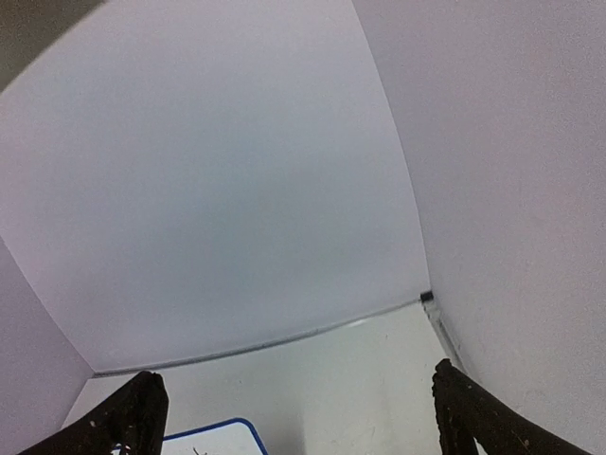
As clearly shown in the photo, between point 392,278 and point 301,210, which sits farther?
point 392,278

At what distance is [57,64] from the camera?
1.811ft

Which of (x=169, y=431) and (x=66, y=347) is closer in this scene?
(x=169, y=431)

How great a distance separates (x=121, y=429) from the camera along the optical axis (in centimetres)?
6.7

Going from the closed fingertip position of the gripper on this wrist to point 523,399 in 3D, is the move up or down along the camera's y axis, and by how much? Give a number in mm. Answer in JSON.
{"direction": "down", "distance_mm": 174}

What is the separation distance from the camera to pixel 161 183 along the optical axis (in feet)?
2.214

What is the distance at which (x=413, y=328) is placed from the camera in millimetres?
680

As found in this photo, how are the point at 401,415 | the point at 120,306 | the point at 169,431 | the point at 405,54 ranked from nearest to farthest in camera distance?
1. the point at 405,54
2. the point at 401,415
3. the point at 169,431
4. the point at 120,306

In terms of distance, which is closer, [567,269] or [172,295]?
[567,269]

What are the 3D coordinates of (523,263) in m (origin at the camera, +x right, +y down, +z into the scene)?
(0.241, 0.036, 0.287)

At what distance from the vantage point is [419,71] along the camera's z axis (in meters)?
0.392

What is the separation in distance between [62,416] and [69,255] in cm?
55.1

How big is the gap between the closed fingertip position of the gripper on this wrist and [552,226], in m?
0.253

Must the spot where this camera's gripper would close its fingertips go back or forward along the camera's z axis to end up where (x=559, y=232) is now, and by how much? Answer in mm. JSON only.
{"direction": "forward", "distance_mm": 115}

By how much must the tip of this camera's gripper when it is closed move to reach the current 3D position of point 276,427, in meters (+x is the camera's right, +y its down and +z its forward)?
(-0.041, 0.342, 0.473)

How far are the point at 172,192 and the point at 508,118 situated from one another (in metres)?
0.643

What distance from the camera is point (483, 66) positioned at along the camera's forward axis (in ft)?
0.788

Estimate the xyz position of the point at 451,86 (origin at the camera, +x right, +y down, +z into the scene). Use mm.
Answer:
(181, -166, 325)

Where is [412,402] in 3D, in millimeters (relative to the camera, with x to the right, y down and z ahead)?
(214, 315, 514)

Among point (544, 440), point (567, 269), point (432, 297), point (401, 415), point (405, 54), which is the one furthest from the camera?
point (432, 297)

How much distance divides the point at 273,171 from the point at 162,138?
24.7 centimetres

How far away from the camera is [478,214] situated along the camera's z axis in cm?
37.5

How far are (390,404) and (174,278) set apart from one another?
57.4 centimetres

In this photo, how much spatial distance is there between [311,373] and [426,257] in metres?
0.372

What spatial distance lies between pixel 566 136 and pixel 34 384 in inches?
49.48

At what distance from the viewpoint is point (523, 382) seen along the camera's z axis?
320 mm

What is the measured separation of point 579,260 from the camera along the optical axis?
0.185m
